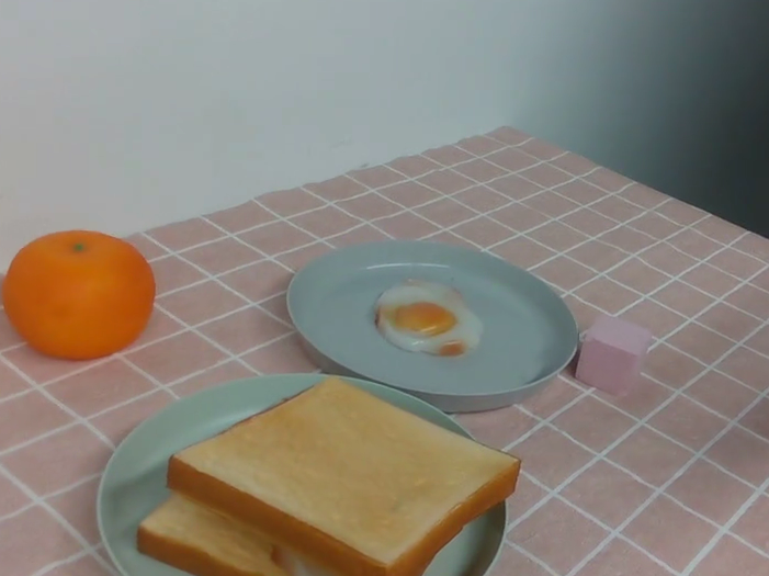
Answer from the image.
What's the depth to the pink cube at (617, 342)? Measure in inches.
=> 24.3 in.
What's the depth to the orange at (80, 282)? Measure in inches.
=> 20.8 in.
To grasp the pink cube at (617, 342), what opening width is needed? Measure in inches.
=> 1.5 in.
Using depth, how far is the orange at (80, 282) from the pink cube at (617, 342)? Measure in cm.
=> 31.1 cm.
